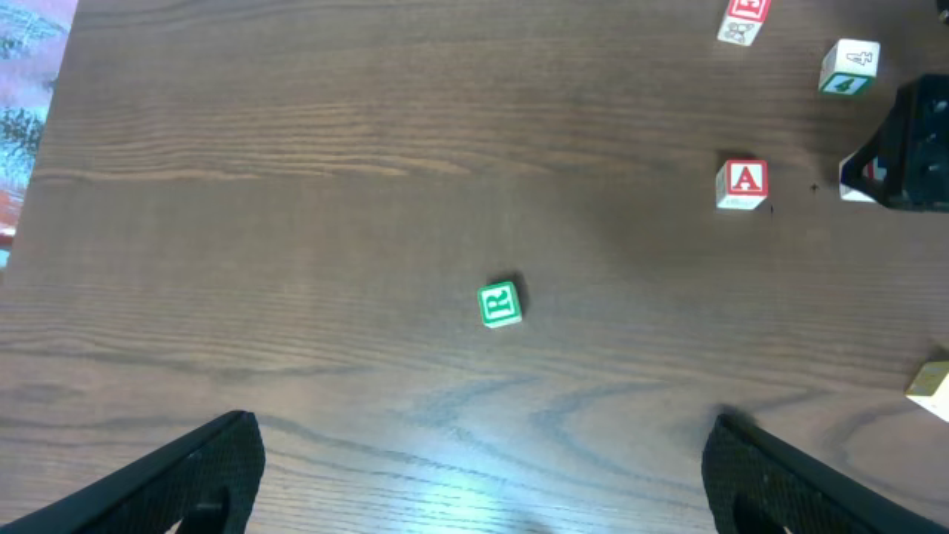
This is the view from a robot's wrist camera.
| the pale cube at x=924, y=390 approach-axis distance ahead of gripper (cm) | 19.1 |
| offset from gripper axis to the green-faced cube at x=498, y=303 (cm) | 1.7 right, then 12.4 down |
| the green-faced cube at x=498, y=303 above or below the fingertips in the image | above |
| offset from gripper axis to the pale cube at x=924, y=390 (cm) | 31.1 right, then 15.1 down |
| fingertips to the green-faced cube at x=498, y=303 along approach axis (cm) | 26.4 |
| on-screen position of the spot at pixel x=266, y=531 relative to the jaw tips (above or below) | below |
